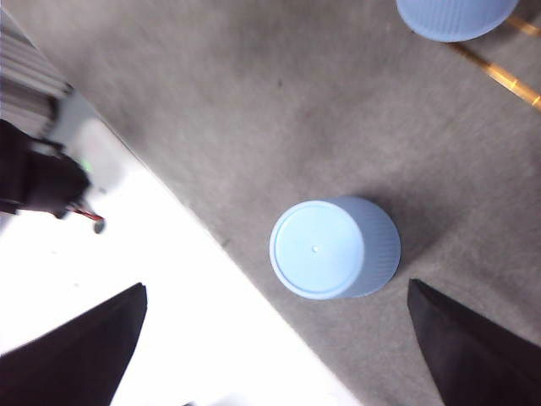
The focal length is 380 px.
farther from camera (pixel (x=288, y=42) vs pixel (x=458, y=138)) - pixel (x=288, y=42)
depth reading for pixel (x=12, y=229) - 46.1 centimeters
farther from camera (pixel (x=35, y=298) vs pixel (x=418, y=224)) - pixel (x=35, y=298)
